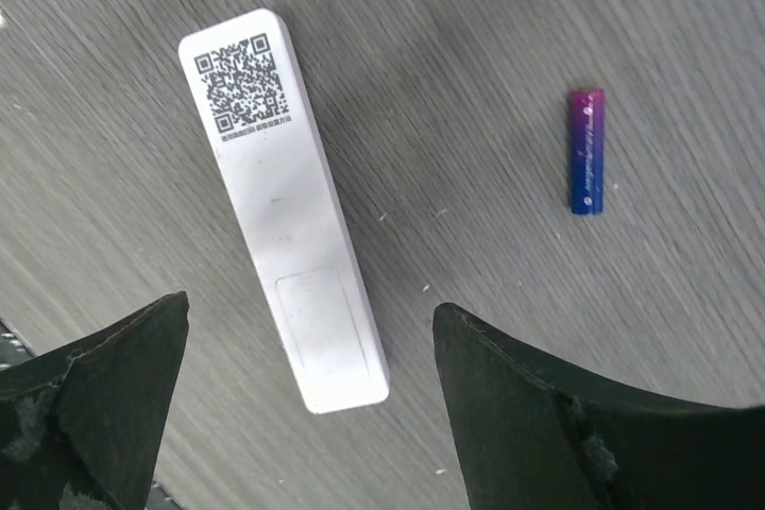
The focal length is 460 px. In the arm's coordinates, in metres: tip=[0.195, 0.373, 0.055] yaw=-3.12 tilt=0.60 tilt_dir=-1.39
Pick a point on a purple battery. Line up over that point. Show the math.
Purple battery: pixel (584, 100)
Going straight down, the gripper lands at: (315, 284)
Gap right in the image ≈ 0.089 m
Gap up in the image ≈ 0.066 m
Image right, in the arm's axes = (cos(yaw), sin(yaw)) = (cos(-3.12), sin(-3.12)) = (-1.000, -0.022)
Image up, in the arm's axes = (-sin(yaw), cos(yaw)) = (0.022, -1.000)
Move = gap right · image right + gap up · image up = 0.089 · (-1.000, -0.022) + 0.066 · (0.022, -1.000) = (-0.088, -0.068) m
Target = tip + move = (0.195, 0.373) + (-0.088, -0.068) = (0.107, 0.305) m
Distance to move = √((-0.088)² + (-0.068)²) = 0.111 m
Lined up already (within 0.02 m)? 0.111 ≥ 0.02, so no
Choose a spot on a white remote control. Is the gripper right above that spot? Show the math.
White remote control: pixel (237, 55)
Going straight down, the gripper lands at: (315, 284)
Gap right in the image ≈ -0.025 m
Gap up in the image ≈ 0.079 m
Image right, in the arm's axes = (cos(yaw), sin(yaw)) = (cos(-3.12), sin(-3.12)) = (-1.000, -0.022)
Image up, in the arm's axes = (-sin(yaw), cos(yaw)) = (0.022, -1.000)
Move = gap right · image right + gap up · image up = -0.025 · (-1.000, -0.022) + 0.079 · (0.022, -1.000) = (0.027, -0.078) m
Target = tip + move = (0.195, 0.373) + (0.027, -0.078) = (0.222, 0.295) m
Distance to move = √(0.027² + (-0.078)²) = 0.083 m
Lined up (within 0.02 m)? 0.083 ≥ 0.02, so no
